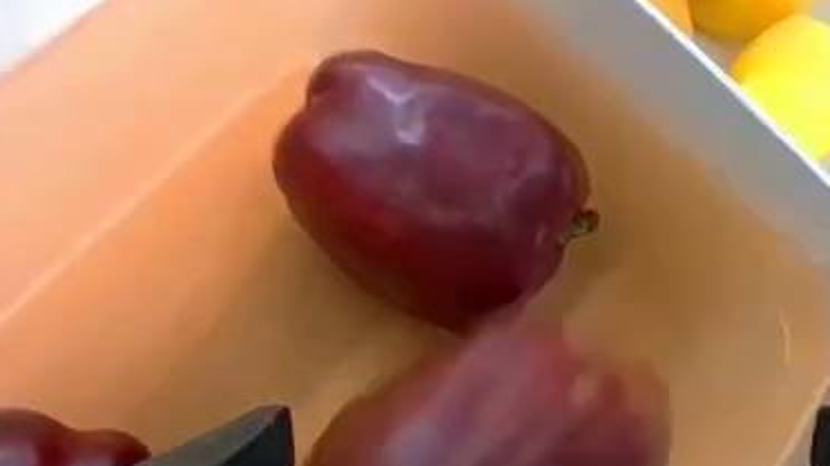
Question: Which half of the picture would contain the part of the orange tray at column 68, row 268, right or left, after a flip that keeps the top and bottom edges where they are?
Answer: right

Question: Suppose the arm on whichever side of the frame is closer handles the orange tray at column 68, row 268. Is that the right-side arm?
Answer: no

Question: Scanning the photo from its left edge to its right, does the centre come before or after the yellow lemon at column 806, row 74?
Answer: before

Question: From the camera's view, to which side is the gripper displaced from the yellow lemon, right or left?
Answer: left

